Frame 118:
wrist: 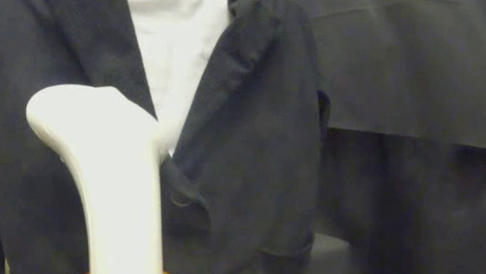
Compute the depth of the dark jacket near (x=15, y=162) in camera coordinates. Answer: Around 0.165 m
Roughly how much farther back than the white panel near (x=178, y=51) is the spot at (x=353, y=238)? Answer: Around 0.578 m
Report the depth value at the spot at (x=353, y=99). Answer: Around 0.744 m
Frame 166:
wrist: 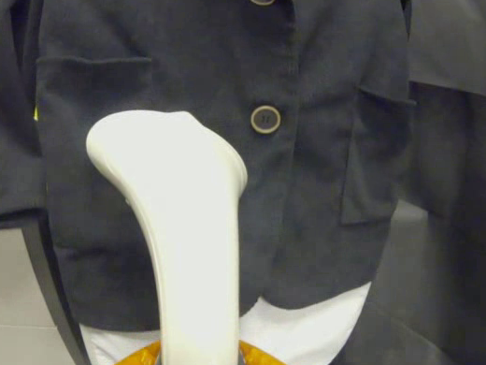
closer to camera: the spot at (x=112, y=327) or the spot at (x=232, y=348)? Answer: The spot at (x=232, y=348)
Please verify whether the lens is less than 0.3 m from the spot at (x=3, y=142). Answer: Yes
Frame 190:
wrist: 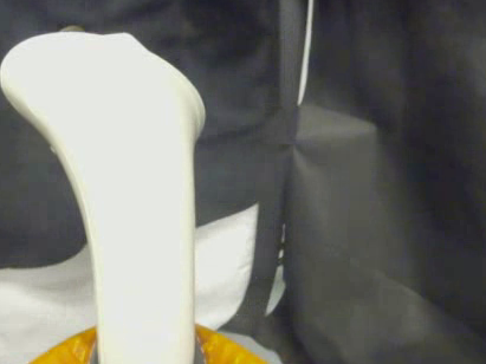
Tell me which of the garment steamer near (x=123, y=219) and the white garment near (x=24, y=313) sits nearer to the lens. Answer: The garment steamer
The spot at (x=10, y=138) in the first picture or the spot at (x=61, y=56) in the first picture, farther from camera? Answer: The spot at (x=61, y=56) in the first picture
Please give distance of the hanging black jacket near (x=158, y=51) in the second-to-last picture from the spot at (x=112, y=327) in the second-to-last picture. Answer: Around 0.233 m
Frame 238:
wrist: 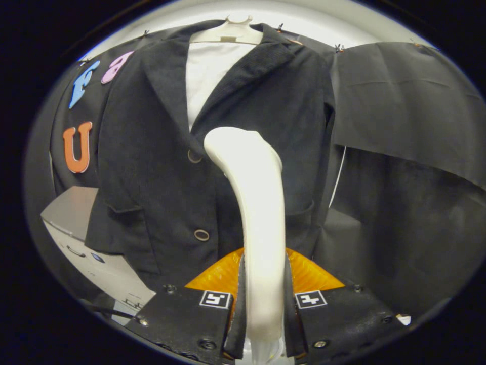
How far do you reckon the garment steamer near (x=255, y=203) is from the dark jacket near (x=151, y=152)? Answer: Around 0.152 m
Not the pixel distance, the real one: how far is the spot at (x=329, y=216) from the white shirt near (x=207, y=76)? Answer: Around 0.886 m
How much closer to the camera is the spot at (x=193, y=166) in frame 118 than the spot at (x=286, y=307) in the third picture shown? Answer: 0.969 m
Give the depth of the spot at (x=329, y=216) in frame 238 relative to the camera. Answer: Around 0.782 m
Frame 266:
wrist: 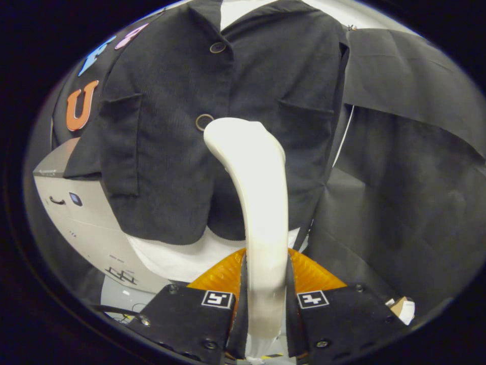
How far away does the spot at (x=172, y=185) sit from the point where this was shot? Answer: Around 0.193 m
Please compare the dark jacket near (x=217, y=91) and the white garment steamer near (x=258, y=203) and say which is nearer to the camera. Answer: The white garment steamer
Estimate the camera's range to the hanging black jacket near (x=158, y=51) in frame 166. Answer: Around 0.177 m
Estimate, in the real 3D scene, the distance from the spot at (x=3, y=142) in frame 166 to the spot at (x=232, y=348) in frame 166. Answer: Around 0.255 m
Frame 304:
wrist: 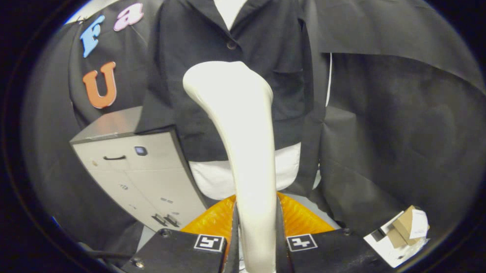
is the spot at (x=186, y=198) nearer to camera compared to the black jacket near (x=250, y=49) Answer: No
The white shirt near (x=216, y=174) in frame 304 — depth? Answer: Around 0.406 m
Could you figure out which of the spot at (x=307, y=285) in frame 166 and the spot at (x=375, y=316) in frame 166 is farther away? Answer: The spot at (x=375, y=316) in frame 166
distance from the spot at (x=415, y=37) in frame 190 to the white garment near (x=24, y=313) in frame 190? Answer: Around 0.821 m
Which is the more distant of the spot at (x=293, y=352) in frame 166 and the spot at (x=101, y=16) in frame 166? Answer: The spot at (x=293, y=352) in frame 166
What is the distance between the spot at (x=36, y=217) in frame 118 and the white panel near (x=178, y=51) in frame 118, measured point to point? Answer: Around 0.201 m
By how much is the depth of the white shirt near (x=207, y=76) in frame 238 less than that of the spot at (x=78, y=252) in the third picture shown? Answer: 0.087 m
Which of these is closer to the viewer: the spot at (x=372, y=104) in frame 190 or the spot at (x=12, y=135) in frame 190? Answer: The spot at (x=12, y=135) in frame 190
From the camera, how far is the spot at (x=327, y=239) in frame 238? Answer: Around 0.763 m
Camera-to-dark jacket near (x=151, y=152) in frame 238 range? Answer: Around 0.179 m
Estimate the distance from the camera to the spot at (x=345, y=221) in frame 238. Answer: Around 0.686 m
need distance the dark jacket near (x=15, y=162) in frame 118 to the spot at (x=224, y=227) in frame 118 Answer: Around 0.194 m
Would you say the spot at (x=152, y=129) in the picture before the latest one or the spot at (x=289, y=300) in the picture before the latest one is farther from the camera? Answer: The spot at (x=152, y=129) in the picture before the latest one
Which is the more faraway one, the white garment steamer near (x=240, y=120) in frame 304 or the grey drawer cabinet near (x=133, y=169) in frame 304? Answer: The grey drawer cabinet
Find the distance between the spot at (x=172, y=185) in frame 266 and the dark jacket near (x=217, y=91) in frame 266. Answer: Around 0.141 m
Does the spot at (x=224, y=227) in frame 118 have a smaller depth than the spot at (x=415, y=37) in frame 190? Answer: Yes
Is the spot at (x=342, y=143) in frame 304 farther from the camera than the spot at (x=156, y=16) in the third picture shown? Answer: Yes
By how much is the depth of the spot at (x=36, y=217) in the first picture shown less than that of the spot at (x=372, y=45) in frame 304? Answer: 0.200 m
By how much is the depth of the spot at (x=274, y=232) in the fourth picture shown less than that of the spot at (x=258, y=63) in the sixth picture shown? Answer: 0.228 m
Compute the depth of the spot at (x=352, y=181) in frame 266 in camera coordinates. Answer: Around 0.666 m
